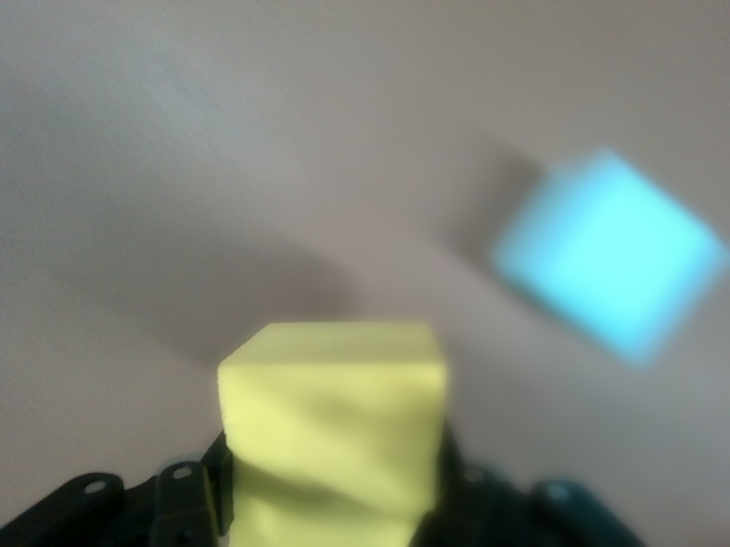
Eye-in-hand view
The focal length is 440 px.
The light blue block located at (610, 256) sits 185 mm from the camera.
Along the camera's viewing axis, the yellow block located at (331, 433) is 119 mm out.
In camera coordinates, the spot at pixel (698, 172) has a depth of 240 mm.
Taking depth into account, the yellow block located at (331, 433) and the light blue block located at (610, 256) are 140 mm apart.
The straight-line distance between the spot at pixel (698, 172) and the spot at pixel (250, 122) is 245 mm.
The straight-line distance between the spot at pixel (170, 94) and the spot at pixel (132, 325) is 128 mm.
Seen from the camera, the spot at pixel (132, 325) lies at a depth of 246 mm.
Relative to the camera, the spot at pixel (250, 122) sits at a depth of 235 mm.
